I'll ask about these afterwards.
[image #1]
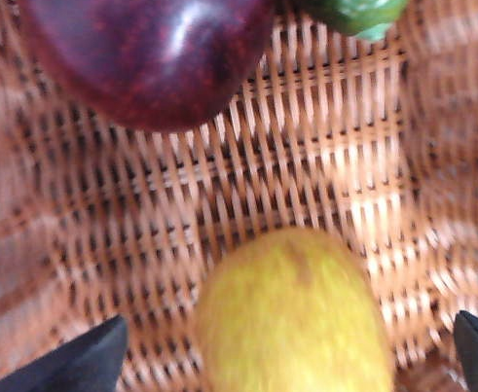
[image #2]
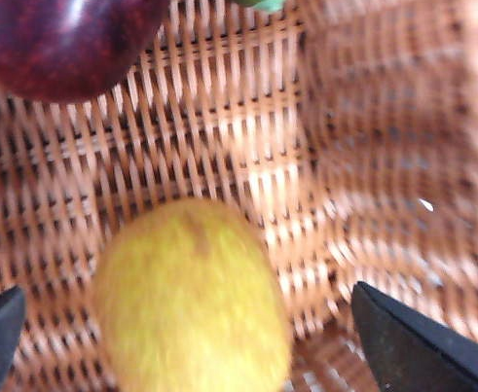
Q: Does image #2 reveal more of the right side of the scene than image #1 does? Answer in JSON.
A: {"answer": "yes"}
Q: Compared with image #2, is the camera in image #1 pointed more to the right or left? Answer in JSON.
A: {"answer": "left"}
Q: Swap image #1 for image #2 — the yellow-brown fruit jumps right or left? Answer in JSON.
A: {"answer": "left"}
